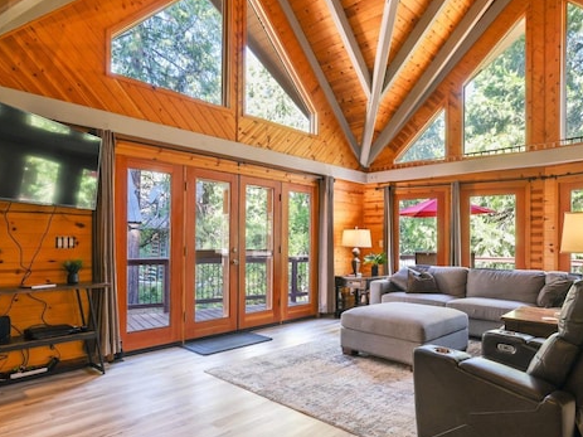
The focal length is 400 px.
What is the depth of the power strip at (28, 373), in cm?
357.7
